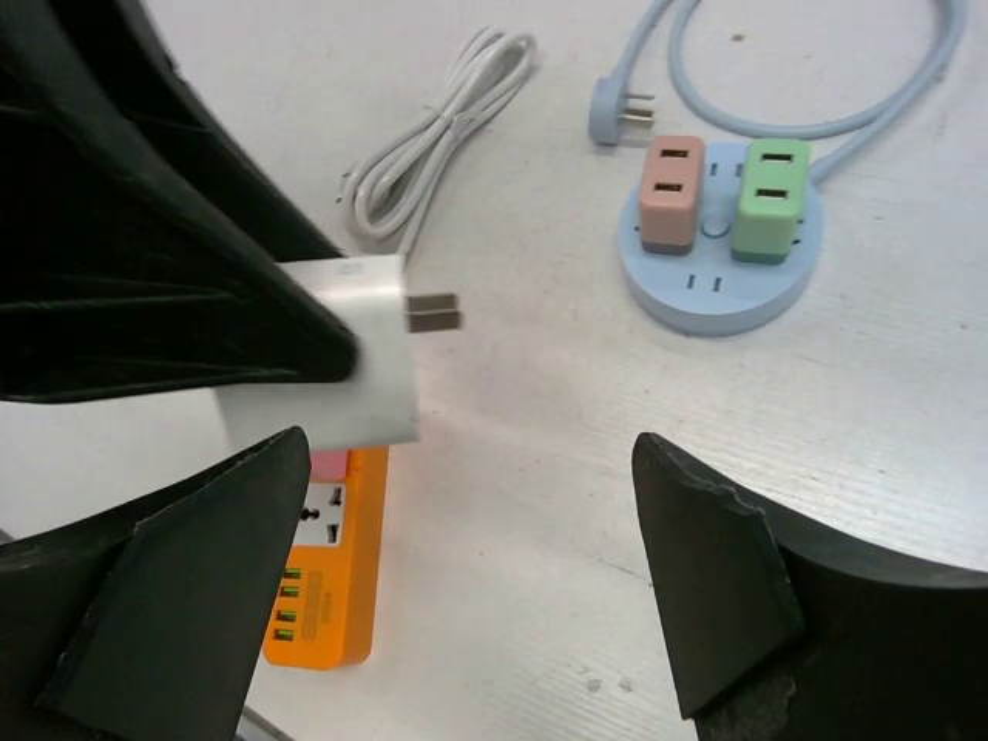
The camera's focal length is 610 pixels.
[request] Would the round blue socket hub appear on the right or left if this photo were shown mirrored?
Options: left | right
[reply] left
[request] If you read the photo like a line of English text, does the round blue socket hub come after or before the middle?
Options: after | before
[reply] after
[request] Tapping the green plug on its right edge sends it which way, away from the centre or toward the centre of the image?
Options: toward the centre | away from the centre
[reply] toward the centre
